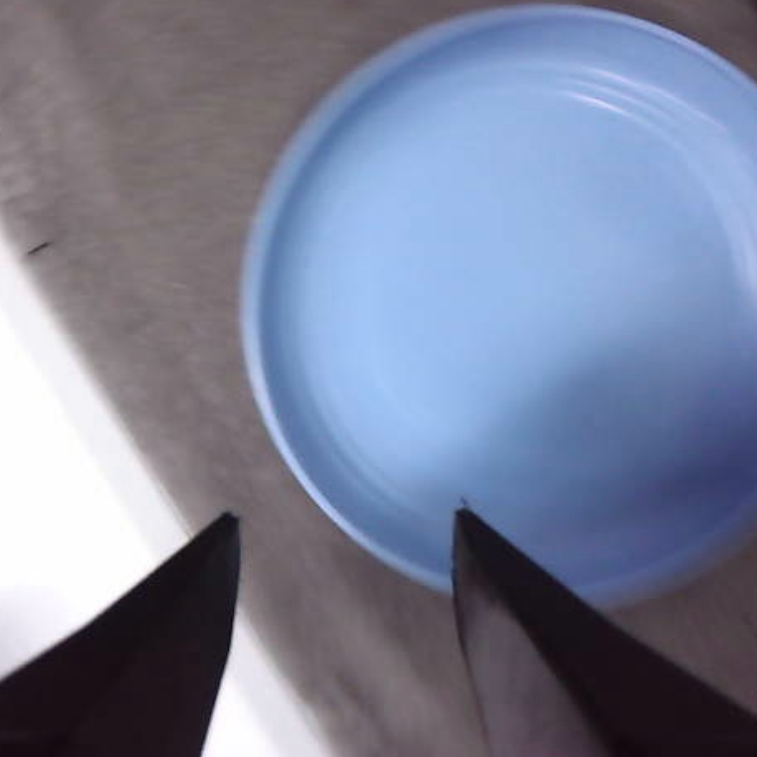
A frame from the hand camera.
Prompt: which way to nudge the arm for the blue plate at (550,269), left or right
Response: right

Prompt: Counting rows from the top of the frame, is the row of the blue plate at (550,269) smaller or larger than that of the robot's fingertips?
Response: smaller

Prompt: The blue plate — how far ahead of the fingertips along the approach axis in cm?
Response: 15.0

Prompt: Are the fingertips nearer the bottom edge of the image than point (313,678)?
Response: no

